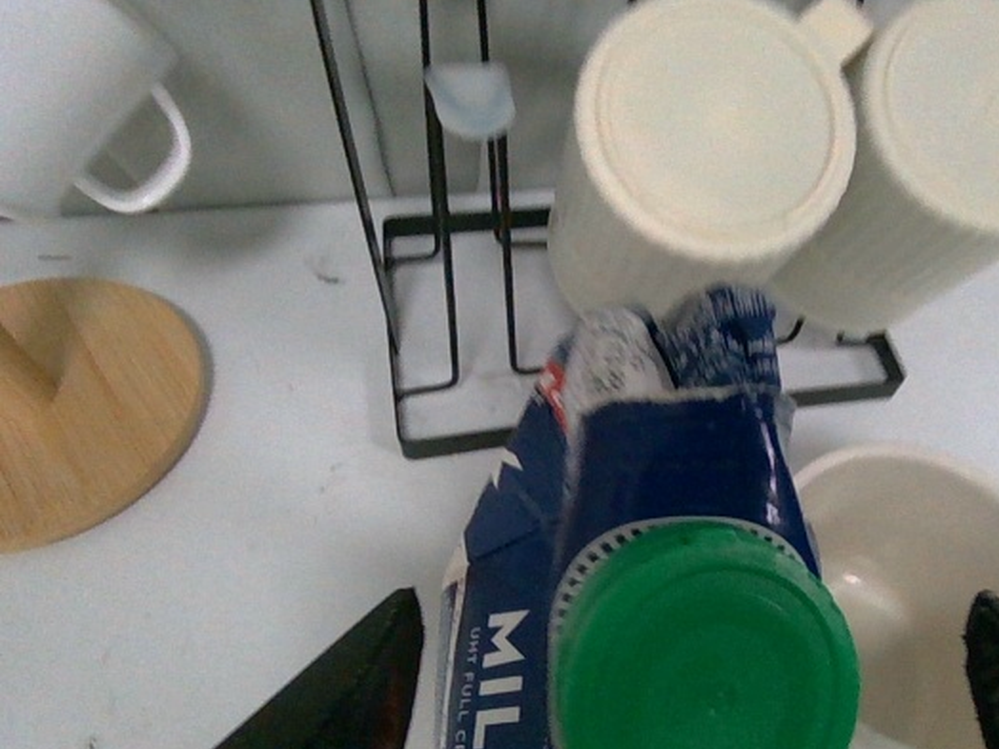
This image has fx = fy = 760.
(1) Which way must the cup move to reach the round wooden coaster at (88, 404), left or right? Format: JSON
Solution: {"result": "left"}
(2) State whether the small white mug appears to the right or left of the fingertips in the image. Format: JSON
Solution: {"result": "left"}
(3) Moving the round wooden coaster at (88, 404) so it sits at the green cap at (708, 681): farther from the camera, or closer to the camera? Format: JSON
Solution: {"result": "closer"}
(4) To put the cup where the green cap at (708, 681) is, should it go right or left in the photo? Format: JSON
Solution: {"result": "left"}
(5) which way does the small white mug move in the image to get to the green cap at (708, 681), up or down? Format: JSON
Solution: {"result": "down"}
